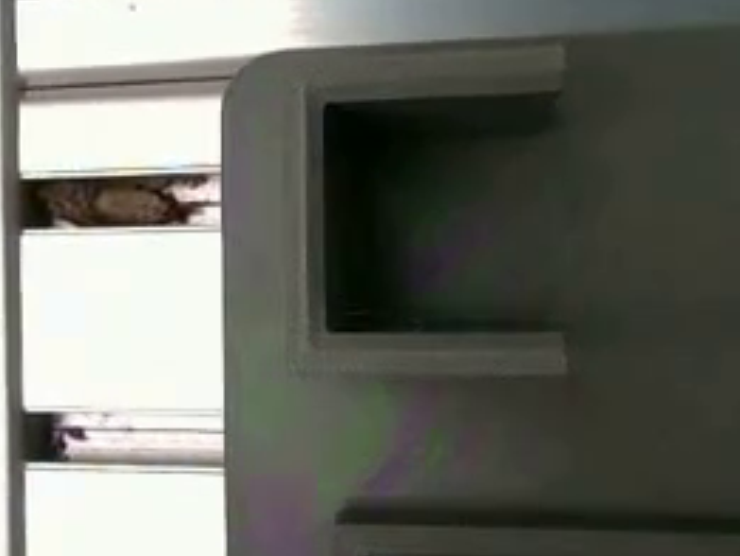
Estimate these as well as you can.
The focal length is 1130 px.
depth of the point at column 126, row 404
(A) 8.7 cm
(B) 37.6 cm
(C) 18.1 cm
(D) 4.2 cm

(C) 18.1 cm

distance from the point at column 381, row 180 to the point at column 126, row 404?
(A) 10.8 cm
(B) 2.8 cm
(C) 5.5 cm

(C) 5.5 cm

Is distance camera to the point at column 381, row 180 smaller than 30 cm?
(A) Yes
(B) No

(A) Yes

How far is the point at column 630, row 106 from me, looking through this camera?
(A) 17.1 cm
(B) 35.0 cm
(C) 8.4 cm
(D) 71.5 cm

(A) 17.1 cm

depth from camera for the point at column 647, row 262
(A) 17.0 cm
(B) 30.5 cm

(A) 17.0 cm

